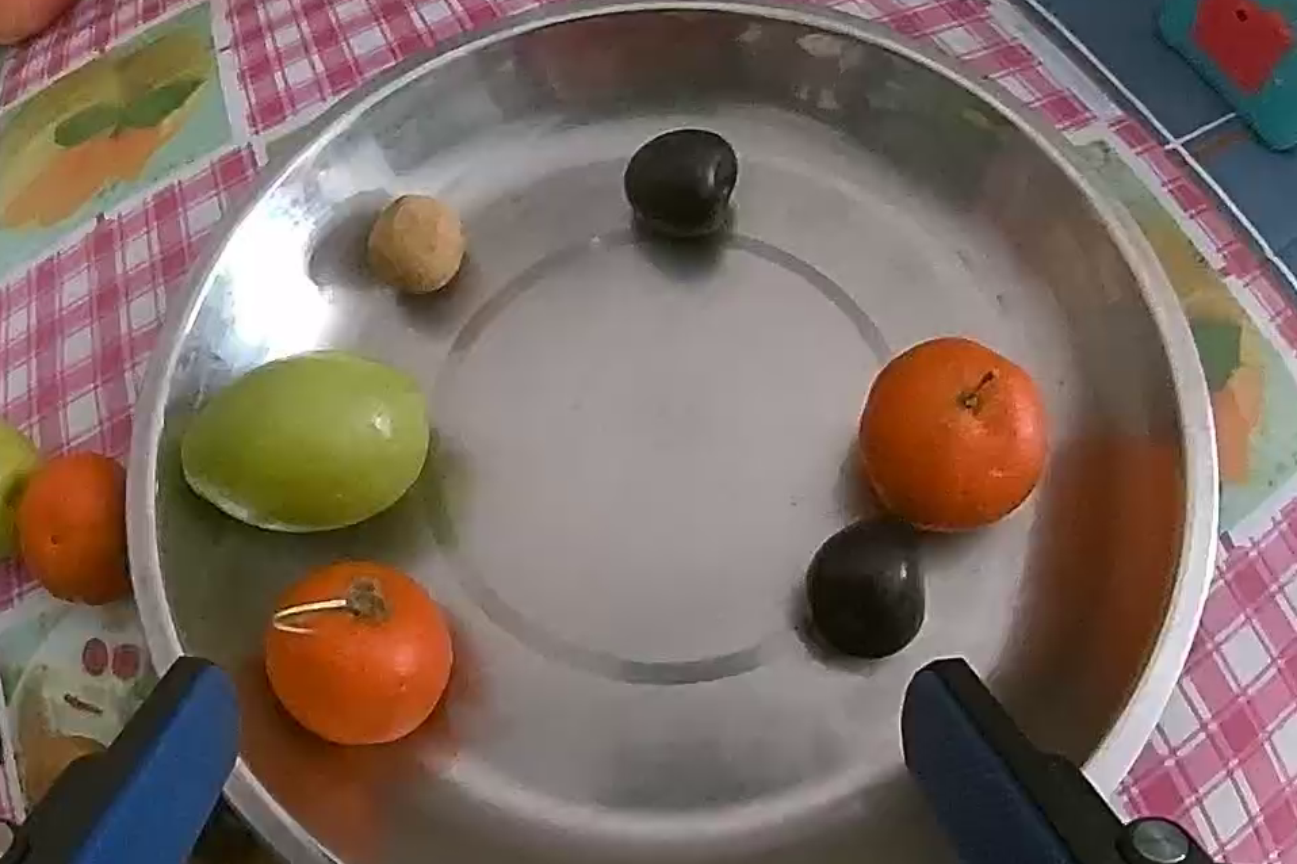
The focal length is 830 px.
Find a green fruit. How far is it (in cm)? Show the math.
Position in the image: (316, 440)
Opposite edges: (305, 355), (305, 530)
Size in the image = 530 - 355 = 175 px
Real size ~ 3.7 cm
Depth = focal length * real size / size in the image = 830 * 3.7 / 175 = 17.5 cm
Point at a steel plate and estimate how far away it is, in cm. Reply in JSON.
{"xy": [654, 802], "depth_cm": 15.4}
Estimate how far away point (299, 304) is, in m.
0.206
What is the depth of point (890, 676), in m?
0.157
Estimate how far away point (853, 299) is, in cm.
19.6
